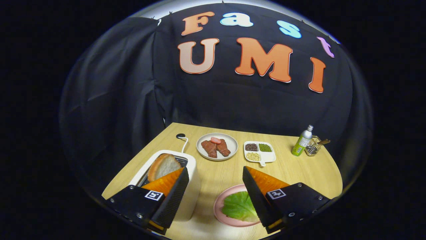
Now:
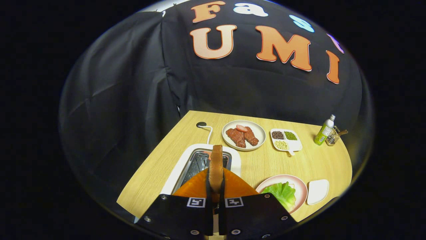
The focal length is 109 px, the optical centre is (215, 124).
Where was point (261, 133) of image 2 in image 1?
[233, 145]
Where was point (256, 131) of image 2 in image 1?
[230, 143]
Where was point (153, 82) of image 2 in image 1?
[142, 93]
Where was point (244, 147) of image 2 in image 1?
[215, 157]
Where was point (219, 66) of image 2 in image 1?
[201, 81]
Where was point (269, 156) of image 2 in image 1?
[239, 166]
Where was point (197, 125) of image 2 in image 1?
[177, 136]
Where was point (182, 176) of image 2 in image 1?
[148, 174]
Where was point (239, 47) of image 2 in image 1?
[220, 61]
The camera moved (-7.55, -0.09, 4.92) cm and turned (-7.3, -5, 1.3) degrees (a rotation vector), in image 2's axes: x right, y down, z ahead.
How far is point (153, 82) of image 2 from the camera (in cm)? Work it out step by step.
In image 1: (142, 93)
Lens distortion: too large to triangulate
Depth by eye ≈ 64.2 cm
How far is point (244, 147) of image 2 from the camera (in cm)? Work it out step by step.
In image 1: (215, 157)
Lens distortion: too large to triangulate
Depth by eye ≈ 41.7 cm
